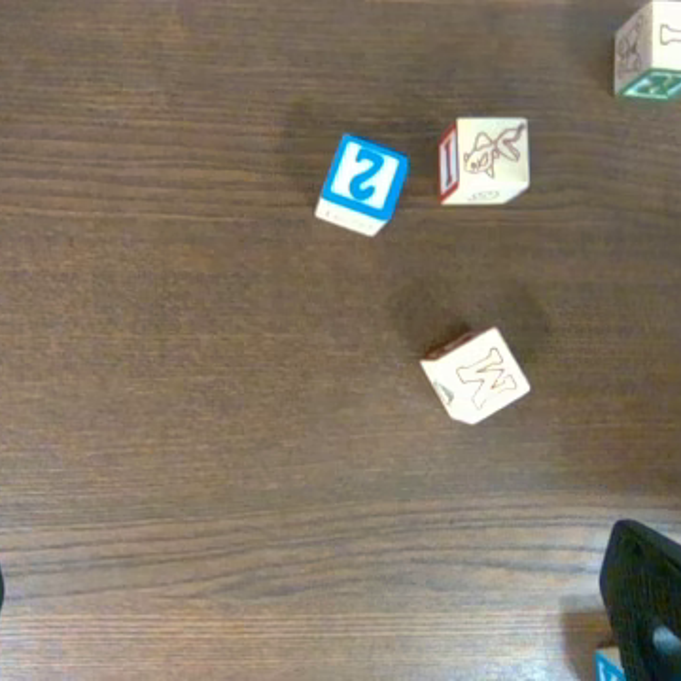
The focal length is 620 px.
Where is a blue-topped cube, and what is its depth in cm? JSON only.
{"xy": [369, 169], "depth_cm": 25.4}
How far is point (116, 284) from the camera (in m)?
0.276
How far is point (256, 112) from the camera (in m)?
0.283
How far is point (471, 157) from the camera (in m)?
0.256
